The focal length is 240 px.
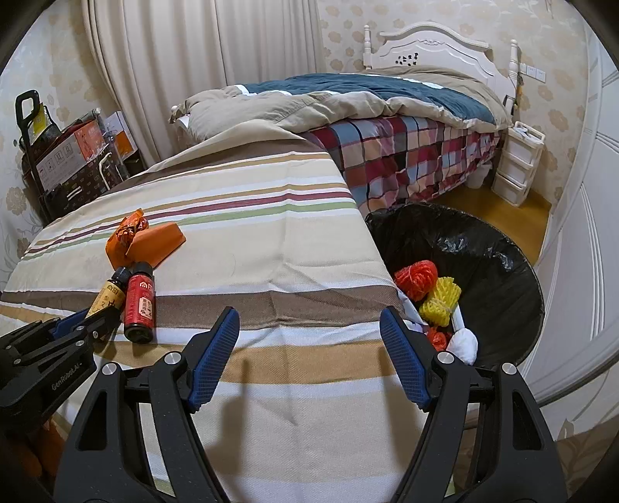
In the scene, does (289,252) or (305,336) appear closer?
(305,336)

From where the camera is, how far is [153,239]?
7.32 inches

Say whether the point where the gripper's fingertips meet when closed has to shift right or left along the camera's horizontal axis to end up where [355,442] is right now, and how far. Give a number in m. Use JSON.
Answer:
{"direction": "right", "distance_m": 0.022}

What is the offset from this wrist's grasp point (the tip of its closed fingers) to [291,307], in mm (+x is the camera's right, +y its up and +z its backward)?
(-13, -1, -23)

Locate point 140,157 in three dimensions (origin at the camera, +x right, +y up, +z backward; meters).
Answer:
(-1.333, 0.723, -1.425)

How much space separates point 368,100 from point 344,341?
588 millimetres

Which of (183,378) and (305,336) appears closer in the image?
(183,378)

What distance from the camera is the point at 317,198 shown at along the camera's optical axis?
24.3 cm

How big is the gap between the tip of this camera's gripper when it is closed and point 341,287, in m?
0.04

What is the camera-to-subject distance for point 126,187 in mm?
345

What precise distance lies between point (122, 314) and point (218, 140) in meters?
0.30

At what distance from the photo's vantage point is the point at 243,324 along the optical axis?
14.6cm

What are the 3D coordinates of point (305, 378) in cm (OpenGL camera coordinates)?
(-0.3, -7.1, -11.8)

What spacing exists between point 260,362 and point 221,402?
35mm

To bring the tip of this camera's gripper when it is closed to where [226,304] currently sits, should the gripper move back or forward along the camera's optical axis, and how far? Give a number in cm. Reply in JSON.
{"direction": "forward", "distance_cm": 2.8}

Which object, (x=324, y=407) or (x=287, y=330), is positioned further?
(x=287, y=330)

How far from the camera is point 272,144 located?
34.7 centimetres

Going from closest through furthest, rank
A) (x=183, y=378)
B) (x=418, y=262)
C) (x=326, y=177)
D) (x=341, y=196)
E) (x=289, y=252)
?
1. (x=183, y=378)
2. (x=289, y=252)
3. (x=341, y=196)
4. (x=326, y=177)
5. (x=418, y=262)

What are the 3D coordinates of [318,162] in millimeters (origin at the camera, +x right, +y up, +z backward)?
(11, 118, -308)

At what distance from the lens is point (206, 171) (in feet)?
1.07

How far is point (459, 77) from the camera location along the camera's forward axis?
45.49 inches

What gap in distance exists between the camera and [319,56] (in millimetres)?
1884

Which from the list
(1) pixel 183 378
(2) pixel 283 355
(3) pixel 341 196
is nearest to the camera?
(1) pixel 183 378

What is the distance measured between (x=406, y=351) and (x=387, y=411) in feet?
0.17

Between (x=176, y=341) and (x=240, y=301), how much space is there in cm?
5.5

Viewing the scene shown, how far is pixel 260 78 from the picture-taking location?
1727 millimetres

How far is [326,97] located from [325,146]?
118 mm
